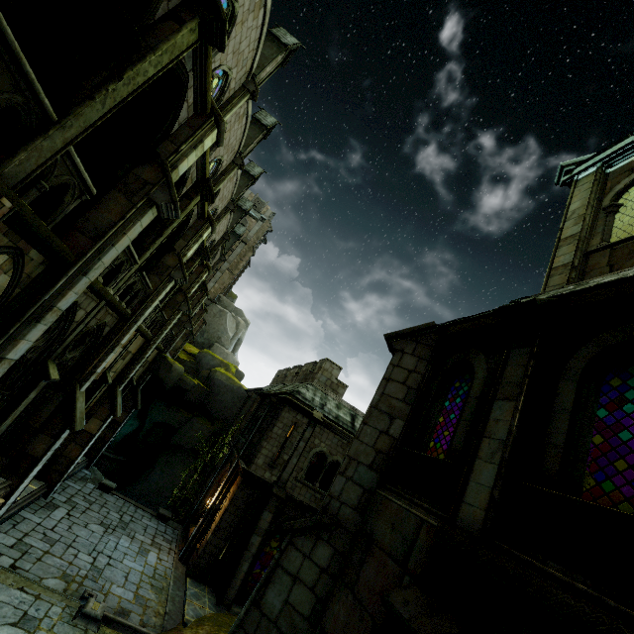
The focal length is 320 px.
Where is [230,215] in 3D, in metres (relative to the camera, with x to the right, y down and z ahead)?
(-8.48, -9.93, 31.00)

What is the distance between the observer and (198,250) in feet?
56.5

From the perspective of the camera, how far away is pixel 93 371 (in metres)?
11.9

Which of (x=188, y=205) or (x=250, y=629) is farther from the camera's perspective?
(x=188, y=205)

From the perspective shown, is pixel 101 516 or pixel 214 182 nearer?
pixel 101 516

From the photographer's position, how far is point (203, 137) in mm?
8867

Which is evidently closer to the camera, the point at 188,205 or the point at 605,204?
the point at 605,204

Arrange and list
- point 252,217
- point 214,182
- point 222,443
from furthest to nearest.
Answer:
point 252,217 > point 222,443 > point 214,182

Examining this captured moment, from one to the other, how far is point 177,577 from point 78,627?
31.5 ft

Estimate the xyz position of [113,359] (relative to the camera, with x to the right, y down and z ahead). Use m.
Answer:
(-9.47, 1.96, 14.75)

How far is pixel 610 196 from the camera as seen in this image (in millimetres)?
6863

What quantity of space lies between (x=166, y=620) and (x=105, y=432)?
43.0 ft

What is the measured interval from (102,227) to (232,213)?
25.1 metres

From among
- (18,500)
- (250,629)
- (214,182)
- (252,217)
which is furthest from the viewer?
(252,217)

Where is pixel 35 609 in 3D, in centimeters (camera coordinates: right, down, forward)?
(-631, 656, 710)

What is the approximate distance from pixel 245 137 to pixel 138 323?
600 inches

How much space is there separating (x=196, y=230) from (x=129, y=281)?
14.6 ft

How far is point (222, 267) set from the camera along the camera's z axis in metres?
41.5

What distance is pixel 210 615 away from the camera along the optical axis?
13.3 meters

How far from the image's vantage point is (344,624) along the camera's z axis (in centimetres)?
450

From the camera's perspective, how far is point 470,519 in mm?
3842

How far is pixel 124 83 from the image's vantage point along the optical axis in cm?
550

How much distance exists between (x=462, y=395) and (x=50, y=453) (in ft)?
44.8
